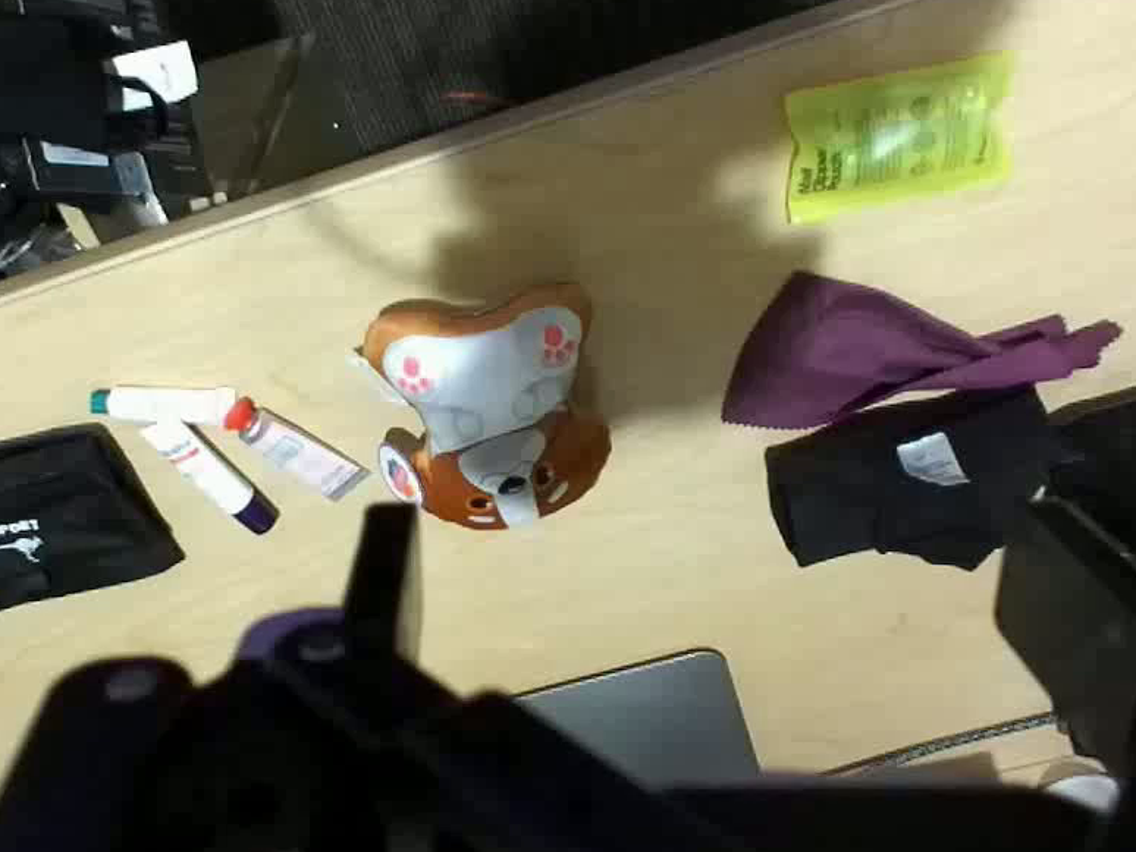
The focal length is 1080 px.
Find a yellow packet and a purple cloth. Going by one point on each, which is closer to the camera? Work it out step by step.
Yellow packet: at (898, 137), depth ~ 46.3 cm
Purple cloth: at (876, 349), depth ~ 52.5 cm
Depths: 46.3 < 52.5
Answer: yellow packet
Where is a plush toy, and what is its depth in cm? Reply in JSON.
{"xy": [495, 408], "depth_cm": 48.6}
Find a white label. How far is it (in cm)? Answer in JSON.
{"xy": [932, 461], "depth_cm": 52.9}
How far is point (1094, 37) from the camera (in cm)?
45.6
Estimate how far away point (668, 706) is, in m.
0.702
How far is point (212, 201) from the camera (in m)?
0.704
